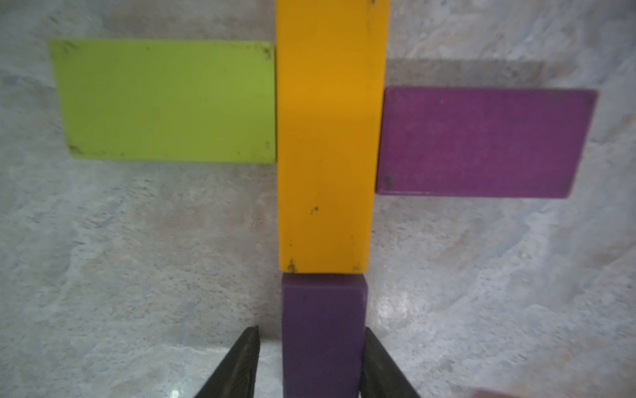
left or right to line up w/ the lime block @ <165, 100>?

Left.

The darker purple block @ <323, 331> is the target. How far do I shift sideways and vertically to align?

Right 0.5 centimeters / up 2.0 centimeters.

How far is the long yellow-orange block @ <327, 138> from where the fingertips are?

About 7.7 centimeters.

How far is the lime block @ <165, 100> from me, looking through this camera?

About 6.1 centimeters.

